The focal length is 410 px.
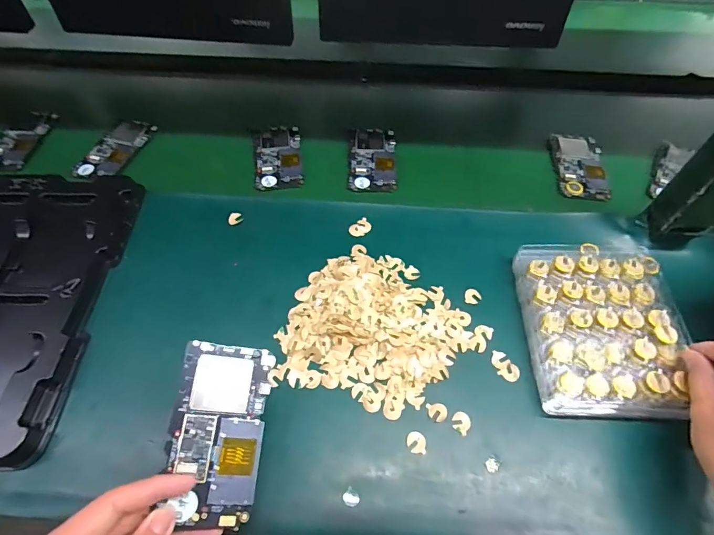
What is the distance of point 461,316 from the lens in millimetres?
433

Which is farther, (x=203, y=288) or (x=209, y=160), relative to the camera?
(x=209, y=160)

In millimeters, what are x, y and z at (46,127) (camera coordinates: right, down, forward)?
(-463, -210, 608)

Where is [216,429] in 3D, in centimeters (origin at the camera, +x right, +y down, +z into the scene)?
(-10.4, 12.1, 30.2)

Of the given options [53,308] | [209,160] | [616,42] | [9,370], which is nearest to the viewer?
[9,370]

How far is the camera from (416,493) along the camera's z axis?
34.8cm

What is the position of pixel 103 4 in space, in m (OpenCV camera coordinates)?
(-0.391, -0.406, 0.629)

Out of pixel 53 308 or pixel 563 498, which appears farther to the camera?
pixel 53 308

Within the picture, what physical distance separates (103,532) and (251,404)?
113 mm

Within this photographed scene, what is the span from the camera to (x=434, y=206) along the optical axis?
1.737ft

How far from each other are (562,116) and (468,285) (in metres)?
0.627

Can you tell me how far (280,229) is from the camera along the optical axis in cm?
49.7

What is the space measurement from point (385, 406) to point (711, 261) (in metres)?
0.422

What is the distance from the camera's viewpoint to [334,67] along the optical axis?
2.603ft

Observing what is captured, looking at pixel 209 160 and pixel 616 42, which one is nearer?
pixel 209 160

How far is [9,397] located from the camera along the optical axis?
0.363m

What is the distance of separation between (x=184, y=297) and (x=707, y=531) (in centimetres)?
52.0

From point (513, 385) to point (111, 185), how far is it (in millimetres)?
520

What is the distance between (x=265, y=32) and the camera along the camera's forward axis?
0.645m

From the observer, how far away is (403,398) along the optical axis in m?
0.386

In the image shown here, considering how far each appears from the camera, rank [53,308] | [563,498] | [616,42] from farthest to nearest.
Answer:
[616,42] > [53,308] > [563,498]

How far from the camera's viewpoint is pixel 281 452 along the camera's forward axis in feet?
1.186

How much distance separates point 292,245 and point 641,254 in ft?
1.327
